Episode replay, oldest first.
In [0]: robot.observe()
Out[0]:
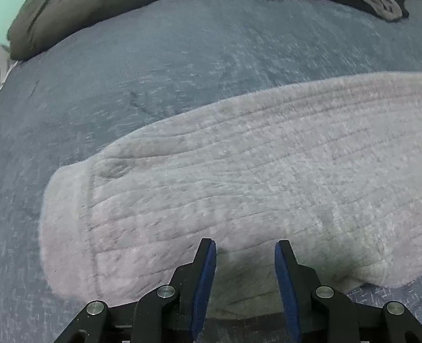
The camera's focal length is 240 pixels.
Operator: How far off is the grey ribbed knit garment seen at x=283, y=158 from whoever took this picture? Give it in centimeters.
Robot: 18 cm
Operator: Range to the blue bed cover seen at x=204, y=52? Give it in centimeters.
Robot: 33 cm
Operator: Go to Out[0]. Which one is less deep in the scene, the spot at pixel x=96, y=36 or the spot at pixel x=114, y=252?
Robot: the spot at pixel x=114, y=252
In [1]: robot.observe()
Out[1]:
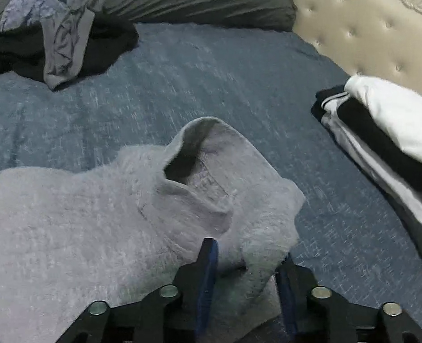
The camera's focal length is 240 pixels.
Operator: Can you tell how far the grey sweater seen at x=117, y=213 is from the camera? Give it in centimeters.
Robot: 17 cm
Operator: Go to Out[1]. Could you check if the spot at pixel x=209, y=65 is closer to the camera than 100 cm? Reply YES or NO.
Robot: YES
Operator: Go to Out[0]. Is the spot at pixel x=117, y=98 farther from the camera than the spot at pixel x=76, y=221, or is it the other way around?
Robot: the spot at pixel x=117, y=98
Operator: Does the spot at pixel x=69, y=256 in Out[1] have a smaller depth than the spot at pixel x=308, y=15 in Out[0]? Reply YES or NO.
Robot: YES
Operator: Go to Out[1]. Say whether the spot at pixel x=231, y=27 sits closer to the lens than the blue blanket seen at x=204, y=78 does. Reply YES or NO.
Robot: NO
